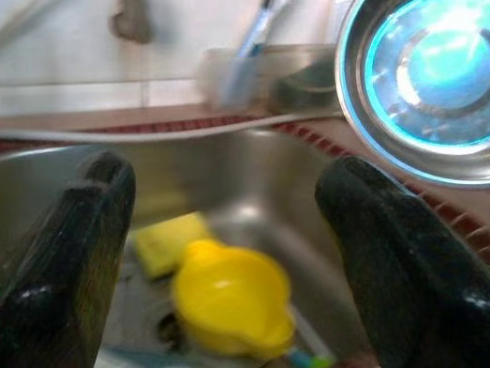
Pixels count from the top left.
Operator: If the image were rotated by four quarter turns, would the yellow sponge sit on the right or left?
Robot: left
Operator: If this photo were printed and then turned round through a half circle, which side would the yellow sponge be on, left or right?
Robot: right
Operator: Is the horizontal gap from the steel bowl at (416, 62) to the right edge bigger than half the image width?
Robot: no
